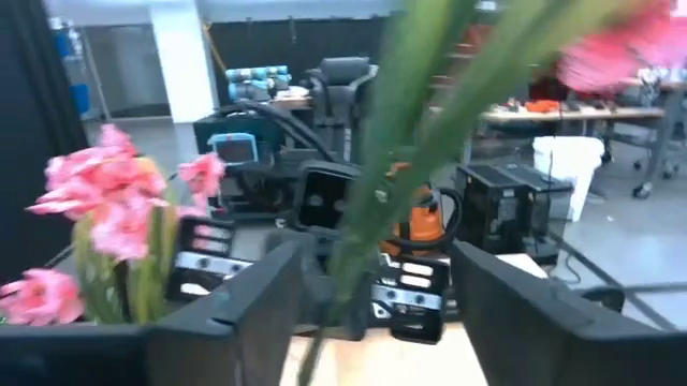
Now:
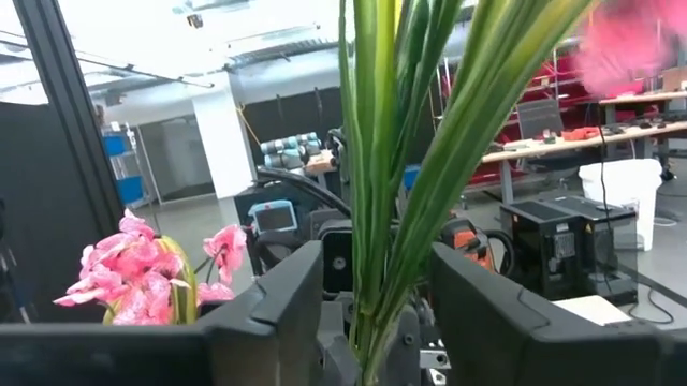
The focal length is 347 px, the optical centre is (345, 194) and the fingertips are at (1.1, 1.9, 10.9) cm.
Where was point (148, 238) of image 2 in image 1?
[128, 155]
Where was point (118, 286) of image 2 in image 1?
[96, 200]
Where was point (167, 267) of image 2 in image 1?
[147, 186]
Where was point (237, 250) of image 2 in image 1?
[214, 178]
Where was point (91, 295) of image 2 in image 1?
[66, 206]
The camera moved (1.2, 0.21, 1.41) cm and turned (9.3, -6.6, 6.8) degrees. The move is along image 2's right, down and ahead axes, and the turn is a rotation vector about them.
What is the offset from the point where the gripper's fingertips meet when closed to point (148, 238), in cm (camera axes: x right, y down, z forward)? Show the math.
Same point in image 1: (128, 155)
Lens distortion: small
Corrected for the turn = (128, 155) rotated by (-9.3, 6.6, -6.8) degrees = (180, 234)
Parallax in x = 180 − 148 = 32 px
Pixels from centre = 180 − 345 = -165 px
Depth = (focal length × move right − pixels from centre × move ahead) ÷ parallax = (347 × 1.2 − (-165) × 1.41) ÷ 32 = (416.4 − (-232.65)) ÷ 32 = 649.05 ÷ 32 = 20.3 cm
Right of the camera = (x − centre x) × depth ÷ focal length = (148 − 345) × 20.3 ÷ 347 = -11.5 cm
Down from the camera = (y − centre y) × depth ÷ focal length = (238 − 194) × 20.3 ÷ 347 = 2.6 cm
Offset = (right, down, depth) − fingertips = (-11.5, 2.6, 20.3) − (1.1, 1.9, 10.9) = (-12.6, 0.7, 9.4) cm
Between the fingers? no
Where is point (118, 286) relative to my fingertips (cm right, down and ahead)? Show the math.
Same point in image 1: (96, 200)
Lens distortion: small
Corrected for the turn = (96, 200) rotated by (-9.3, 6.6, -6.8) degrees = (153, 280)
Parallax in x = 153 − 118 = 35 px
Pixels from centre = 153 − 345 = -192 px
Depth = (focal length × move right − pixels from centre × move ahead) ÷ parallax = (347 × 1.2 − (-192) × 1.41) ÷ 35 = (416.4 − (-270.72)) ÷ 35 = 687.12 ÷ 35 = 19.6 cm
Right of the camera ≈ -13.0 cm
Down from the camera ≈ 5.3 cm
Offset = (right, down, depth) − fingertips = (-13.0, 5.3, 19.6) − (1.1, 1.9, 10.9) = (-14.1, 3.4, 8.7) cm
Between the fingers? no
